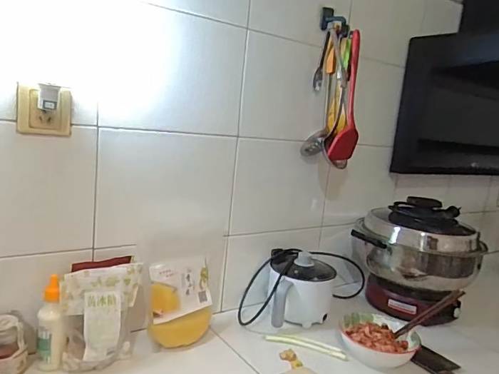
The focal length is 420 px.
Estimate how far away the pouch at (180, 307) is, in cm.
92.2
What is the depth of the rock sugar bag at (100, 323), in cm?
80.6
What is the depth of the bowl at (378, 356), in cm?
96.2
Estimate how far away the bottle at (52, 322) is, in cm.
78.2
